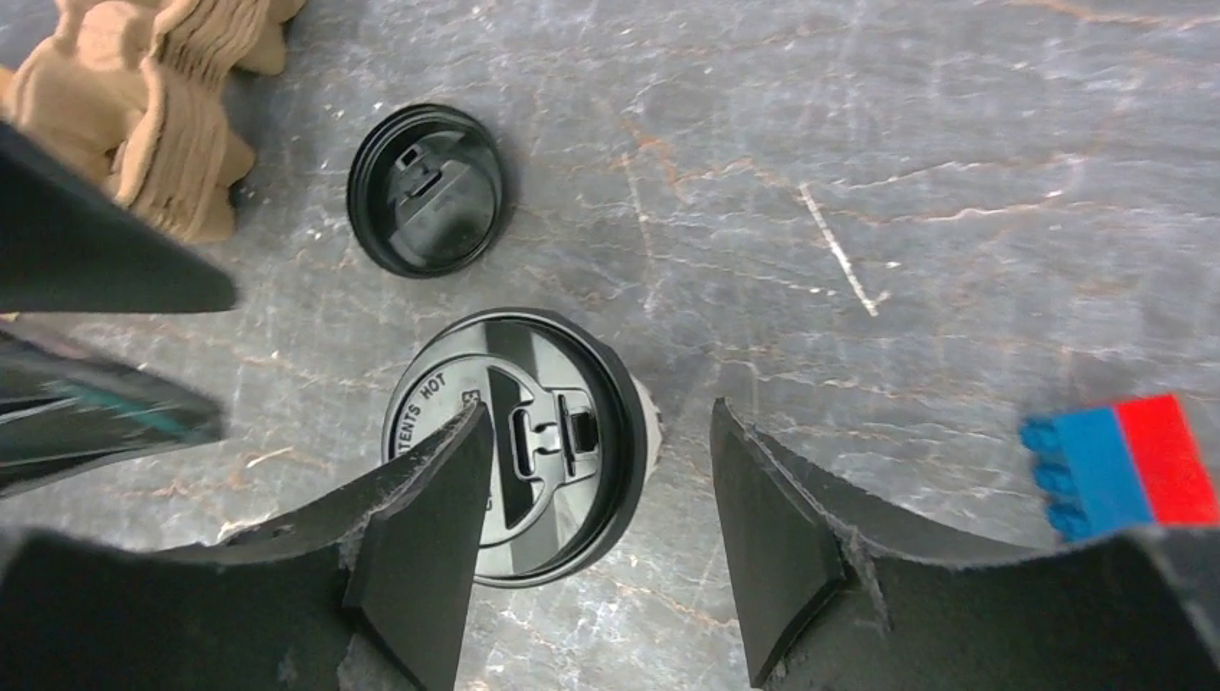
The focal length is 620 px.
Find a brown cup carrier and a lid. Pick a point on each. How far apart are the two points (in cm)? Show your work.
Brown cup carrier: pixel (112, 92), depth ≈ 34.5 cm
Lid: pixel (514, 359), depth ≈ 19.1 cm
Offset in the image plane ≈ 28.8 cm
Depth offset = 34.5 - 19.1 = 15.4 cm
Straight-line distance = sqrt(offset in the image plane^2 + depth offset^2) = sqrt(28.8^2 + 15.4^2) = 32.7 cm
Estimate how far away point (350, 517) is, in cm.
8.1
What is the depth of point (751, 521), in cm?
10.9
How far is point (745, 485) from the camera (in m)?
0.11
